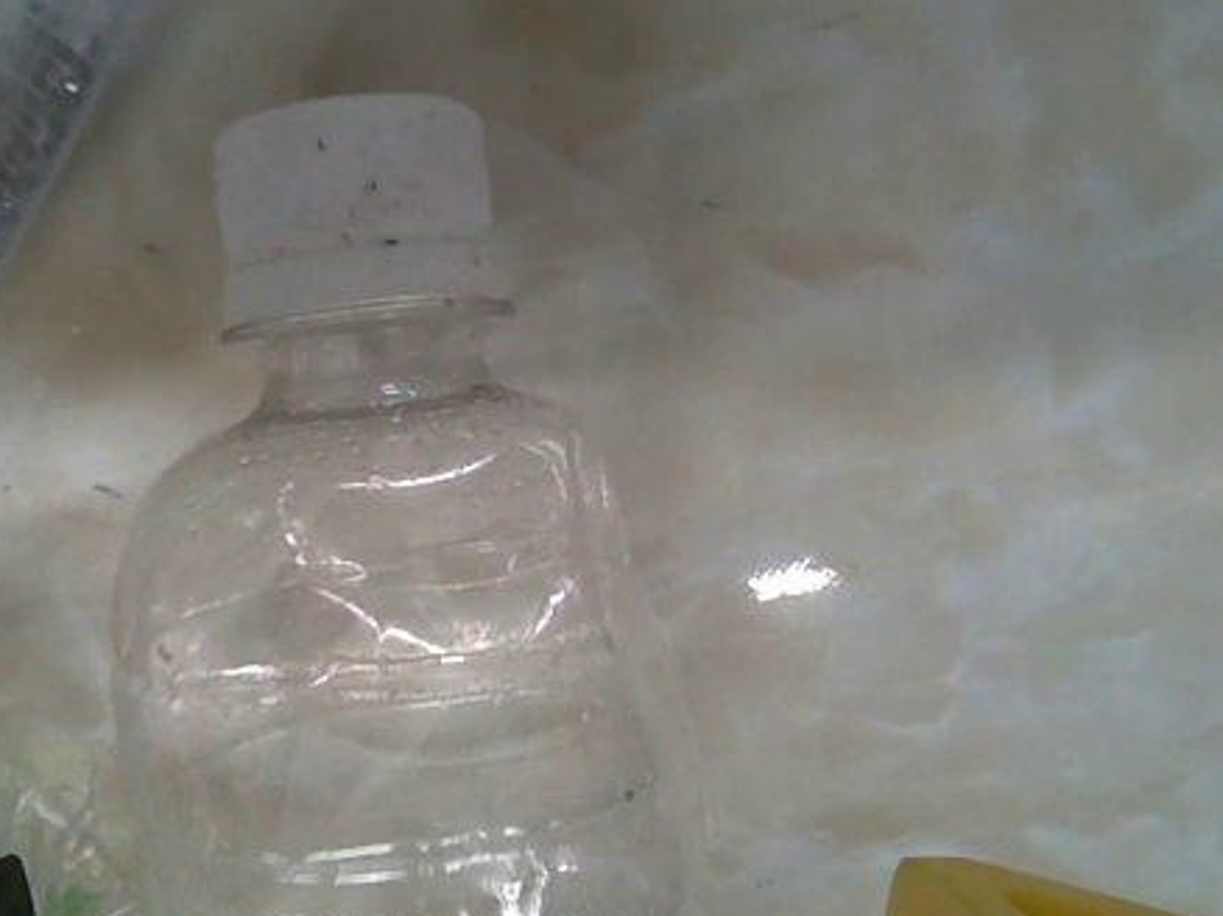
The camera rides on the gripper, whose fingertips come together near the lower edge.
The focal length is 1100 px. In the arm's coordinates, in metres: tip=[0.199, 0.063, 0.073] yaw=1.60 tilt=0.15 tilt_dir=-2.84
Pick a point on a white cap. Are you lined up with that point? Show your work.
White cap: at (350, 199)
Going straight down, the gripper lands at: (475, 607)
Offset right in the picture: about -0.011 m
Offset up in the picture: about 0.057 m
Picture right, in the arm's axes = (cos(yaw), sin(yaw)) = (cos(1.60), sin(1.60)) = (-0.029, 1.000)
Picture up, in the arm's axes = (-sin(yaw), cos(yaw)) = (-1.000, -0.029)
Move = offset right * picture right + offset up * picture up = -0.011 * (-0.029, 1.000) + 0.057 * (-1.000, -0.029) = (-0.057, -0.013) m
Target = tip + move = (0.199, 0.063) + (-0.057, -0.013) = (0.142, 0.050) m
Distance to move = sqrt((-0.057)^2 + (-0.013)^2) = 0.058 m
Lined up (within 0.02 m)? 0.058 >= 0.02, so no
